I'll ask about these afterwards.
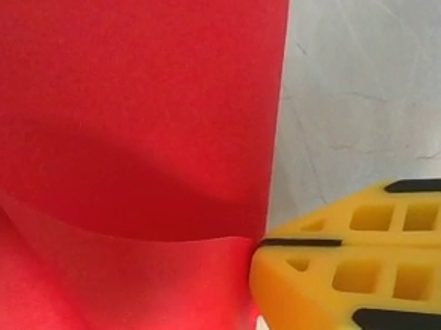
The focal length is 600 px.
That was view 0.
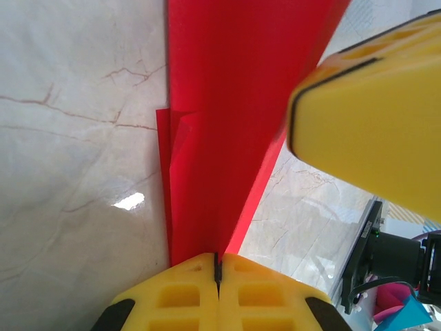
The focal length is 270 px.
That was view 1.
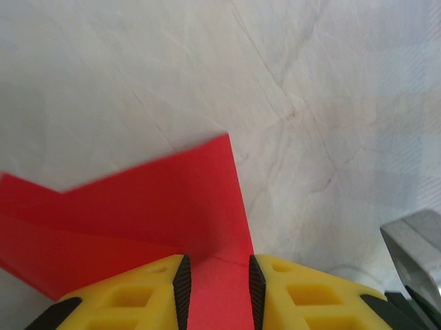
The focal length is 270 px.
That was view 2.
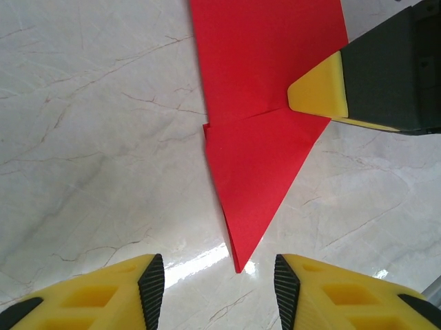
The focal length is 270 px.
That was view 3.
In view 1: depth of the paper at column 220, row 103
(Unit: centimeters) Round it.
Approx. 8 centimetres.
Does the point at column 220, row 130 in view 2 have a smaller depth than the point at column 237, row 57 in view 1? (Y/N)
N.
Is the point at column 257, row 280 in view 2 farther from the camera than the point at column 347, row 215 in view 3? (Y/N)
N.
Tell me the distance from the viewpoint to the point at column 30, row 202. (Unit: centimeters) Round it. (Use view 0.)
Approx. 12 centimetres.
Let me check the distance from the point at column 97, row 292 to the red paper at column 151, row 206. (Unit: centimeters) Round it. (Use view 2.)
Approx. 3 centimetres.
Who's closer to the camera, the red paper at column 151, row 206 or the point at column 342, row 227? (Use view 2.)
The red paper at column 151, row 206.
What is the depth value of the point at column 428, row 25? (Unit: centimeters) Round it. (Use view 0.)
Approx. 21 centimetres.
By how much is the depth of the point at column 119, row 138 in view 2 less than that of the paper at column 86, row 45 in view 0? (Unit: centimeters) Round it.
5 centimetres.
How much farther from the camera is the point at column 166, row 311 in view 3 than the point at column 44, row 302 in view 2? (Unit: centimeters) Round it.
8 centimetres.
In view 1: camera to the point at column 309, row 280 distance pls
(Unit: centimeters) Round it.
Approx. 21 centimetres.
